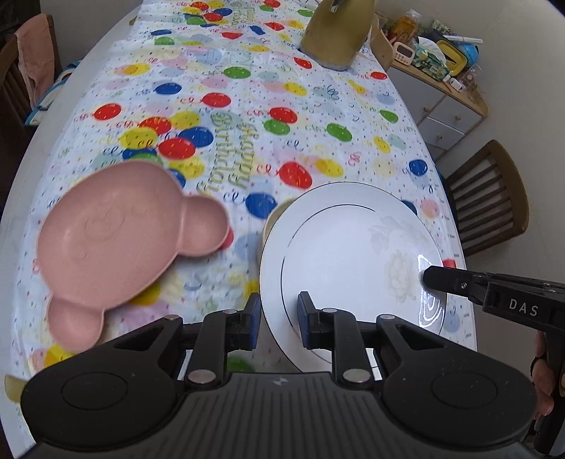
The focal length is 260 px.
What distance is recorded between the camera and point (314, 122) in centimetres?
42.8

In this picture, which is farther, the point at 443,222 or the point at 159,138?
the point at 443,222

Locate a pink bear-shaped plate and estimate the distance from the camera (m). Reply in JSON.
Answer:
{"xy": [117, 247], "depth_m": 0.262}

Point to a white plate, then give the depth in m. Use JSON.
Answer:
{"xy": [346, 254], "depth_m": 0.182}

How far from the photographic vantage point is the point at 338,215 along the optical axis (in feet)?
0.613

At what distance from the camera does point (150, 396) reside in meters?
0.048

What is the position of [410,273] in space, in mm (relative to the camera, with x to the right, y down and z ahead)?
(105, 31, 192)

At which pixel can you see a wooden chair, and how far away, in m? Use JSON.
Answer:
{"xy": [491, 201], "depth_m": 0.815}

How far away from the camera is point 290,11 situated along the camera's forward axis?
21.82 inches

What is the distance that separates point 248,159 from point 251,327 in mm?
294

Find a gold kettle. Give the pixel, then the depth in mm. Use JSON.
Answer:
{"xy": [335, 31], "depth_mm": 443}

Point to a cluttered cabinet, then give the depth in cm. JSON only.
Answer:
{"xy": [445, 113], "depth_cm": 81.5}

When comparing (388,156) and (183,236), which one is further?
(388,156)

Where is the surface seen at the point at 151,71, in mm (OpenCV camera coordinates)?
(-236, -303, 379)

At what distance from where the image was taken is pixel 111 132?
1.027 ft

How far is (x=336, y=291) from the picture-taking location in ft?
0.560

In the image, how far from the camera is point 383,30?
2.102 feet

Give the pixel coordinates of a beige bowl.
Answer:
(272, 222)

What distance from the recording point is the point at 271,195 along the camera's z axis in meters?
0.346

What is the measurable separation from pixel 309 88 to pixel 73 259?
499mm

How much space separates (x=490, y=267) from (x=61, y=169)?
134.6 centimetres

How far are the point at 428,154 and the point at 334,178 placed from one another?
11.85 inches

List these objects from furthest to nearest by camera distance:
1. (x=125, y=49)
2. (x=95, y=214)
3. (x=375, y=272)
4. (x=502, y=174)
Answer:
(x=502, y=174)
(x=125, y=49)
(x=95, y=214)
(x=375, y=272)
